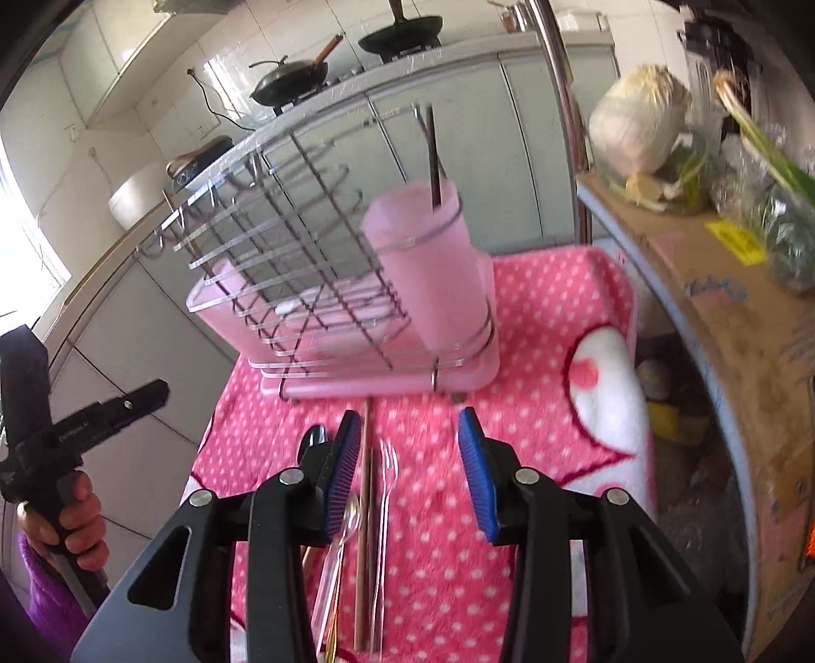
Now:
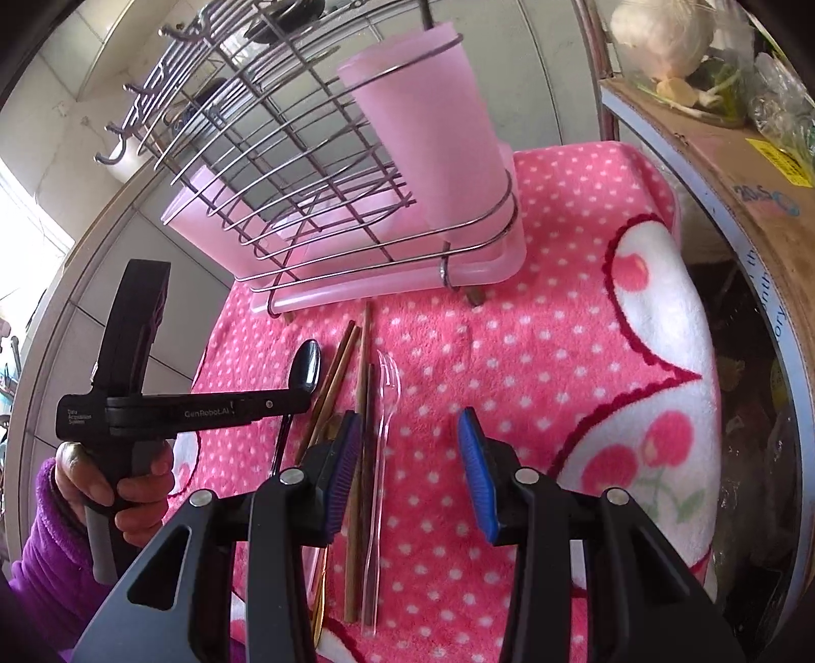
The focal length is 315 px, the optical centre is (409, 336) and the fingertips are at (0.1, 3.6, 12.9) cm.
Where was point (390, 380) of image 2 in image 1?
[389, 463]
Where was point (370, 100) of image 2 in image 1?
[388, 262]
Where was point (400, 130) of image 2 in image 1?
[407, 280]
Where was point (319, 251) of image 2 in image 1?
[325, 347]
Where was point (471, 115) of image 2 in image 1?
[462, 269]
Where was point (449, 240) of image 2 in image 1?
[439, 355]
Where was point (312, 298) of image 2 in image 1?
[320, 390]
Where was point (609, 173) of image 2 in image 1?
[575, 282]
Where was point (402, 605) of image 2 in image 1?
[403, 635]
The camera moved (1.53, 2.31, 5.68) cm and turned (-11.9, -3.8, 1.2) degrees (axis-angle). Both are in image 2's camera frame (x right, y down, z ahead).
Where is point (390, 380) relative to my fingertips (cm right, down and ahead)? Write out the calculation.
Match in image 1: (389, 463)
Lens distortion: small
With the camera's turn undone = (389, 463) rotated by (11.9, 3.8, -1.2) degrees = (412, 392)
Shift in x = 412 - 390 = 22 px
Pixels from centre = 412 - 409 = 3 px
Depth = (focal length × move right - pixels from centre × move ahead) / shift = (315 × 1.53 - 3 × 5.68) / 22 = (481.95 - 17.04) / 22 = 464.91 / 22 = 21.1 cm
Right of the camera = (x - centre x) × depth / focal length = (390 - 409) × 21.1 / 315 = -1.3 cm
Down from the camera = (y - centre y) × depth / focal length = (380 - 336) × 21.1 / 315 = 2.9 cm
From the fingertips = (right, down, depth) - fingertips = (-1.3, 2.9, 21.1) - (0.1, 3.6, 12.9) = (-1.4, -0.7, 8.2) cm
Is that point where the fingertips would close? no
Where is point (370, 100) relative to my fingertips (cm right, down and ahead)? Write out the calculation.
Match in image 1: (388, 262)
Lens distortion: too large to triangulate
Depth ≈ 11.0 cm
Right of the camera ≈ -1.7 cm
Down from the camera ≈ -10.5 cm
From the fingertips = (right, down, depth) - fingertips = (-1.7, -10.5, 11.0) - (0.1, 3.6, 12.9) = (-1.8, -14.1, -1.9) cm
Is that point where the fingertips would close? no
